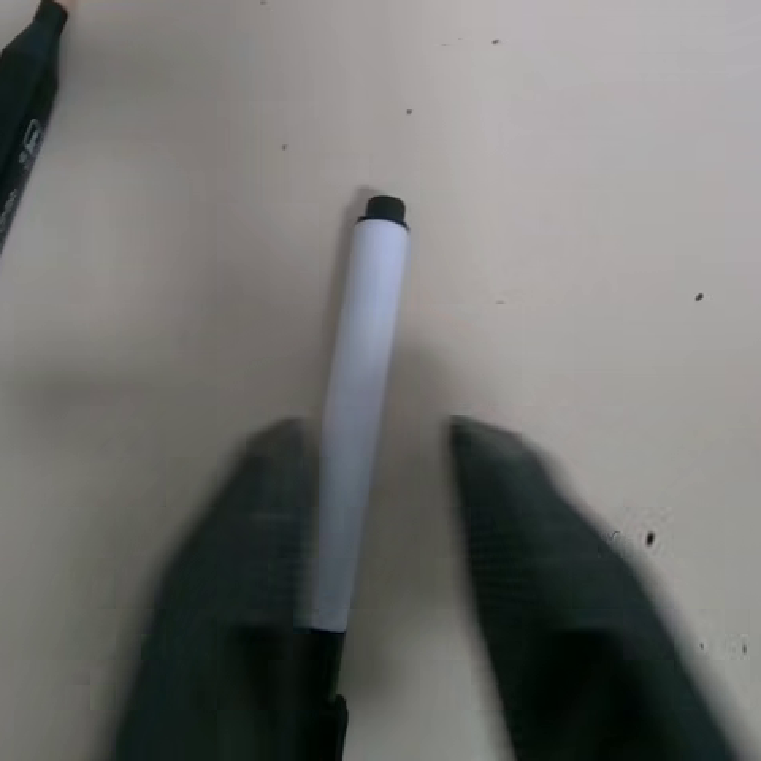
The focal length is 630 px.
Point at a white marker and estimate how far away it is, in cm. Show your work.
Position in the image: (379, 252)
Endpoints: (318, 628), (388, 196)
Span in pixels = √((388 - 318)² + (628 - 196)²) = 438 px
Physical span ≈ 7.1 cm
Distance from the camera = focal length · physical span / span in pixels = 630 · 7.1 / 438 = 10.2 cm
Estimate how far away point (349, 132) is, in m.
0.114
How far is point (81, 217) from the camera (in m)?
0.108
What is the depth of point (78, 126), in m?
0.111
